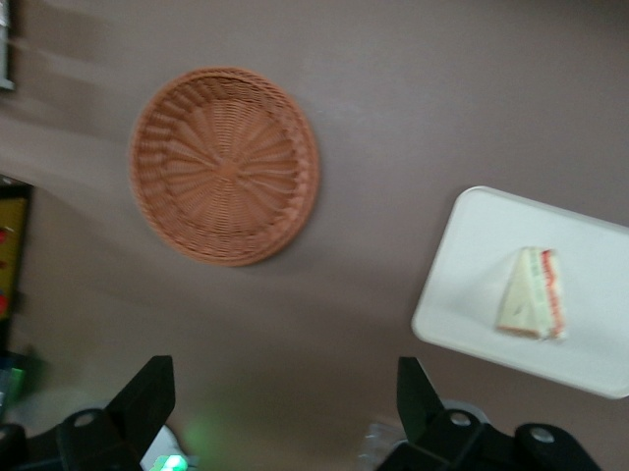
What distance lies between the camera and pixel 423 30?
1.822ft

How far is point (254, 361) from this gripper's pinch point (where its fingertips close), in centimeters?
55.0

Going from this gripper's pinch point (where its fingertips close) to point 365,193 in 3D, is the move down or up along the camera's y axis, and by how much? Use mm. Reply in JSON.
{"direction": "up", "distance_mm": 127}

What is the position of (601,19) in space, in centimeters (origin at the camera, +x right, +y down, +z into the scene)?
(39.5, -30.8, 53.0)

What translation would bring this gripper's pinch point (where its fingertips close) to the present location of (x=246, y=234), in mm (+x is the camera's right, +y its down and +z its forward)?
(-103, -63, 456)

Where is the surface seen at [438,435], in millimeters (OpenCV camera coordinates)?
(31, 50, 97)

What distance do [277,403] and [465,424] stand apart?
2.127 ft

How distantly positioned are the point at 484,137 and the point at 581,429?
20.30 inches

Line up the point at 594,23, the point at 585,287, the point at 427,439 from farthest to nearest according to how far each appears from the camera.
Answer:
the point at 585,287, the point at 594,23, the point at 427,439

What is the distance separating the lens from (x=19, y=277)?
69.7 cm

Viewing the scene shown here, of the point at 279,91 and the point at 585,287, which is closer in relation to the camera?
the point at 279,91

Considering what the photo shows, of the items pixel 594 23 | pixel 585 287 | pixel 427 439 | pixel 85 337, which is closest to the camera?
pixel 427 439

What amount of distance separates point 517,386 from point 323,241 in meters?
0.41

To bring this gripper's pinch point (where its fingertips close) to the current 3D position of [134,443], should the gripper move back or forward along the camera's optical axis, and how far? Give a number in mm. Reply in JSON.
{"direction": "back", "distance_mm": 48}

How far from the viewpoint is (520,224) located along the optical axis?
589 millimetres

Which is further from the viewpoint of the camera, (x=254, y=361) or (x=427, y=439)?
(x=254, y=361)

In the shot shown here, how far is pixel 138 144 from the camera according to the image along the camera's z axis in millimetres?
577

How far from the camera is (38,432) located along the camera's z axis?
754 millimetres

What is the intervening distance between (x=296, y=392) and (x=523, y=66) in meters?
0.64

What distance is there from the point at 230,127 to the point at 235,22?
0.16 m

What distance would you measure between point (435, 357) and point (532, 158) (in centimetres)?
35.3

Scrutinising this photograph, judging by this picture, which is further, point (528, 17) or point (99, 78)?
point (99, 78)

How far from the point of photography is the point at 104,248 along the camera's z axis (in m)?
0.67

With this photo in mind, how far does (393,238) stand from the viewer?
0.61m

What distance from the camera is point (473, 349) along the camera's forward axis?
2.075 ft

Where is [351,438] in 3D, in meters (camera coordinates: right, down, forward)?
(0.062, 0.358, 0.686)

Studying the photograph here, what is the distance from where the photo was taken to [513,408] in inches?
25.40
